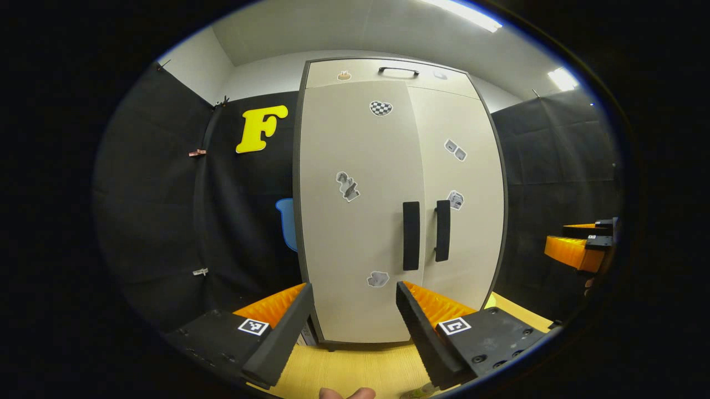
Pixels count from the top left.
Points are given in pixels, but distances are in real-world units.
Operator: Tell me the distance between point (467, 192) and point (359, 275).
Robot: 31.3 centimetres.
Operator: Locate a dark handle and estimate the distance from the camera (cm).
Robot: (398, 70), 35.4 centimetres
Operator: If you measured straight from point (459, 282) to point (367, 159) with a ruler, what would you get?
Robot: 39.8 centimetres.
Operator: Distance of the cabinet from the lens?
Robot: 33.2 centimetres.
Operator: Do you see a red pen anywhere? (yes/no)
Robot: No.
